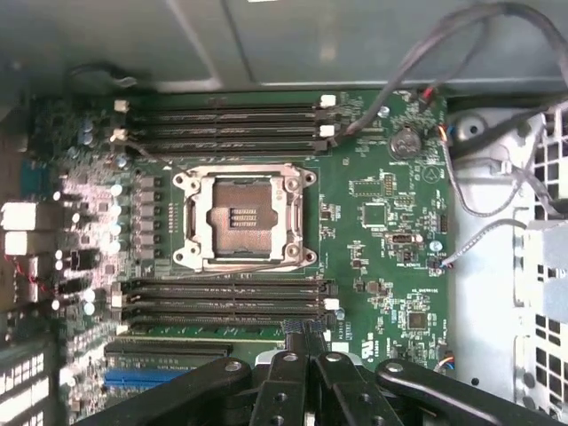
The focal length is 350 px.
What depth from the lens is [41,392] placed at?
248 millimetres

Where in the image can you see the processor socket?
(245,217)

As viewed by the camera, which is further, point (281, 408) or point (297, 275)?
point (297, 275)

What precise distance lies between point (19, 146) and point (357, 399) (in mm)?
272

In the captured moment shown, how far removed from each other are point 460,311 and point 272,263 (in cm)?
14.2

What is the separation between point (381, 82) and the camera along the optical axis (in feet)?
0.794

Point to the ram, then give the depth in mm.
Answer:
(217, 318), 252 mm

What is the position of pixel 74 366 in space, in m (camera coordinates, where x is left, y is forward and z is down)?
(0.157, 0.261, 0.113)

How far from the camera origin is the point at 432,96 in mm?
235

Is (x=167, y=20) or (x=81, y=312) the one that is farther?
(x=81, y=312)

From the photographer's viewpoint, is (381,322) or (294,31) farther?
(381,322)

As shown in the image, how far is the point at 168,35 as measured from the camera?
188 mm

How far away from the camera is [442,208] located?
24.4cm

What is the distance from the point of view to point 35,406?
242mm

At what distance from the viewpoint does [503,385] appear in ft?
0.828

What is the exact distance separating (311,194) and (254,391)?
6.73 inches

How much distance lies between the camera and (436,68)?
0.741 feet

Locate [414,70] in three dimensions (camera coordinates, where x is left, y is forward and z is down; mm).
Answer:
(-87, 230, -97)

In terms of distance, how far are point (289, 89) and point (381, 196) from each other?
3.99 inches
